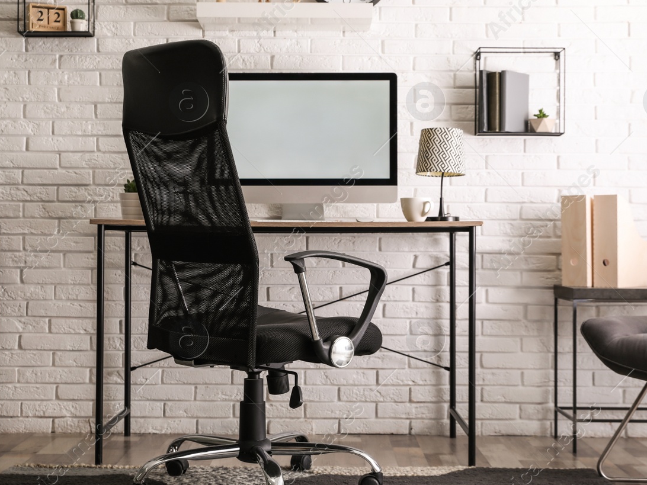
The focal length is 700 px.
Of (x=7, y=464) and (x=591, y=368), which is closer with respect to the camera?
(x=7, y=464)

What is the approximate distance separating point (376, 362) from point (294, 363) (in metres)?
0.33

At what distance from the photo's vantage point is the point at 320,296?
2.74 meters

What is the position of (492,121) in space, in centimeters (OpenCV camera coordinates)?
(65, -47, 270)

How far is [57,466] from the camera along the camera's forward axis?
7.24ft

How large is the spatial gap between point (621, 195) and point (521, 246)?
41 centimetres

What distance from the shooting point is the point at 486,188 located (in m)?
2.76

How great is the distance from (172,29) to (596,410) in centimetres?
222

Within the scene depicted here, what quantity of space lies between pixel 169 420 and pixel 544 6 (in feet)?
7.21

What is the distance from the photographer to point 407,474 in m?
2.18

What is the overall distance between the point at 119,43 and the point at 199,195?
4.27 feet

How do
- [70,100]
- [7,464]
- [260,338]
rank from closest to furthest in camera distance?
[260,338] < [7,464] < [70,100]

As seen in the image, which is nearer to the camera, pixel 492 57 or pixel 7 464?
pixel 7 464

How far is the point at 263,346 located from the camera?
172 centimetres

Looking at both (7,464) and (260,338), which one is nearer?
(260,338)

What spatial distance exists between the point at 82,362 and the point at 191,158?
1.37m

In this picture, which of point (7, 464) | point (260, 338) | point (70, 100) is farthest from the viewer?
point (70, 100)

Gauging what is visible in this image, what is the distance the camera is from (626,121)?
2765 millimetres

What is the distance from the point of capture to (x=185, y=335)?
1.79m

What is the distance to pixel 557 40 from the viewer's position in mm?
2758

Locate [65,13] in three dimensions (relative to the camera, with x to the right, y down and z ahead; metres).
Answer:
(-1.01, -0.90, 2.68)

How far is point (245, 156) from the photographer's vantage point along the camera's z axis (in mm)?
2544

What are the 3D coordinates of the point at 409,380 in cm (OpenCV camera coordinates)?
(33, 54, 275)
